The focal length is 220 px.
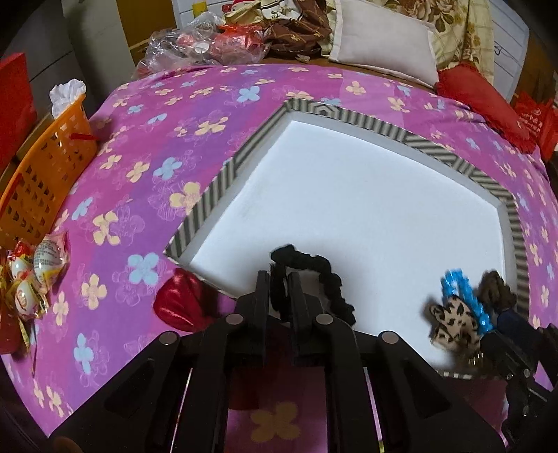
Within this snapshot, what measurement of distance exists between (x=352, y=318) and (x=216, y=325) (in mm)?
101

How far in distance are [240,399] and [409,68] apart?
0.863 meters

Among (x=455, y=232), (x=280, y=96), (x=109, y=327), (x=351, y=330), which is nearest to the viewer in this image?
(x=351, y=330)

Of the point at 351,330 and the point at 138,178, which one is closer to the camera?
the point at 351,330

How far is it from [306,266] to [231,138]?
7.49 inches

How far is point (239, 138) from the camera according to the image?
25.2 cm

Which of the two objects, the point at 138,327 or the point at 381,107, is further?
the point at 381,107

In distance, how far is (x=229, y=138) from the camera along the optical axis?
0.831ft

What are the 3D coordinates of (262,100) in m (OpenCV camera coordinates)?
(-0.022, -0.204, 0.303)

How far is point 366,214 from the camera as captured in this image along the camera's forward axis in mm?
183

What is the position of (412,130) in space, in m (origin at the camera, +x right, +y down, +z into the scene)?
(0.201, -0.144, 0.245)

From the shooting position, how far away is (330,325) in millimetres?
73

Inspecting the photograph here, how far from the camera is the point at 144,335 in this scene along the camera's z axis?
138mm

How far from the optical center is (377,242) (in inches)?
6.65

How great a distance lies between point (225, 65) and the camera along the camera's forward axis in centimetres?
49.9

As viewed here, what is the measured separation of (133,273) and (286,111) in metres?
0.253

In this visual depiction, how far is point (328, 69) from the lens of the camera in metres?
0.394

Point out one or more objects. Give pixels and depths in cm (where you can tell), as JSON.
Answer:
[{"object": "orange basket", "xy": [45, 181]}, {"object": "black scrunchie", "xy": [314, 275], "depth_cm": 15.3}, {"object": "white tray", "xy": [348, 194], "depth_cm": 19.4}, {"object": "pink flowered bedspread", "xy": [139, 174], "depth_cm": 23.4}]
